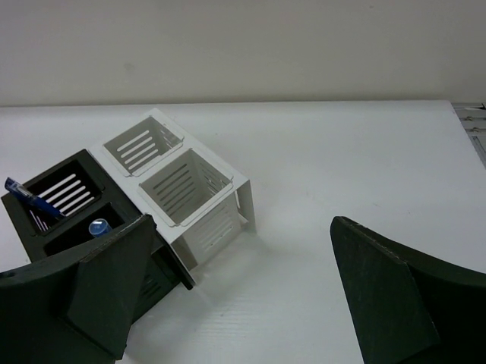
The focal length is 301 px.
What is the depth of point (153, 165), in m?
0.346
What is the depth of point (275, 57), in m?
0.528
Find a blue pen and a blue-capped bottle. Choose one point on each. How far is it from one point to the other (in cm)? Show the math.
Blue pen: pixel (22, 196), depth ≈ 33.4 cm
Blue-capped bottle: pixel (99, 226), depth ≈ 26.9 cm
Gap across the image ≈ 12.1 cm
Depth gap = 33.4 - 26.9 = 6.5 cm
Straight-line distance = √(gap across the image² + depth gap²) = √(12.1² + 6.5²) = 13.7 cm
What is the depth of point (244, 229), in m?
0.430
